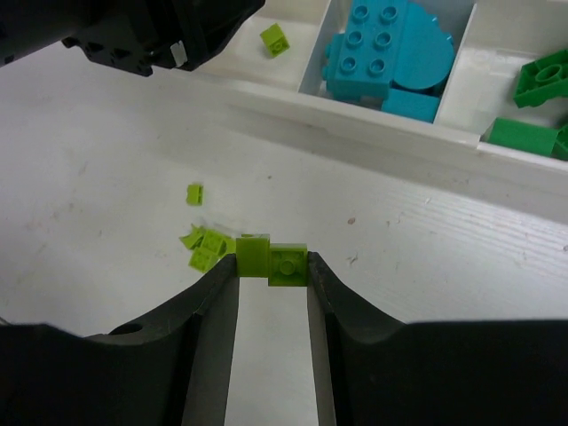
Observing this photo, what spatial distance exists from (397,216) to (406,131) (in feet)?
0.234

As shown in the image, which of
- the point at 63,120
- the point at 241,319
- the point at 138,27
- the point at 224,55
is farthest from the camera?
the point at 63,120

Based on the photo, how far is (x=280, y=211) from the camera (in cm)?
26.3

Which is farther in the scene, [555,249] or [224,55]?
[224,55]

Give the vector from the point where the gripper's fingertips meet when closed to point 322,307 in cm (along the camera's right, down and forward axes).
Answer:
(1.5, 0.4, -6.0)

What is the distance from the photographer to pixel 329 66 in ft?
0.738

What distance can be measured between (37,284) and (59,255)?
36 mm

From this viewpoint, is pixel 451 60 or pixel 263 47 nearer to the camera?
pixel 451 60

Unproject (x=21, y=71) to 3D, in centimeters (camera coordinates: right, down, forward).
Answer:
(-27.5, -15.0, 36.2)

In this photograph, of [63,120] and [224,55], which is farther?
[63,120]

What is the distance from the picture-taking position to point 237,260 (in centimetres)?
14.0

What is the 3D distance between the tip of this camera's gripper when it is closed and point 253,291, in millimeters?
120

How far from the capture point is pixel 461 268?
0.224 metres

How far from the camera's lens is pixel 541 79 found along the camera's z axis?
0.208 m

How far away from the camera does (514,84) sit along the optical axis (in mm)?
224

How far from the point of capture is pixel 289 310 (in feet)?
0.828

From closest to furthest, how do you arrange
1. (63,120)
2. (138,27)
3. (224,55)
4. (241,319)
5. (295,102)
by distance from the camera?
(138,27), (295,102), (241,319), (224,55), (63,120)

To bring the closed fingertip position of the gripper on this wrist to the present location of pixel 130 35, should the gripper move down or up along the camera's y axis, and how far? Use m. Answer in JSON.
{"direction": "up", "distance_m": 0.089}

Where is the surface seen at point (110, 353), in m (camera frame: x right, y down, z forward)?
(-0.022, 0.017, 0.043)

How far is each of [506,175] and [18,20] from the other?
0.787ft

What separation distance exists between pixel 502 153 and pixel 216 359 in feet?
0.529

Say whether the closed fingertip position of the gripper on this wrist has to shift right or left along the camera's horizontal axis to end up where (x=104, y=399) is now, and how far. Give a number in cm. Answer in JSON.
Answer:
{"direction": "left", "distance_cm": 1.7}

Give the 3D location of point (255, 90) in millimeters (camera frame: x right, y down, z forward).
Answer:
(-18, -75, 210)

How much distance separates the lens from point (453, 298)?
0.223 m

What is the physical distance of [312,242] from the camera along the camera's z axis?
0.253 meters

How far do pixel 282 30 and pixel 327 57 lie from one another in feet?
0.221

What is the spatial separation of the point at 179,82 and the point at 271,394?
0.858ft
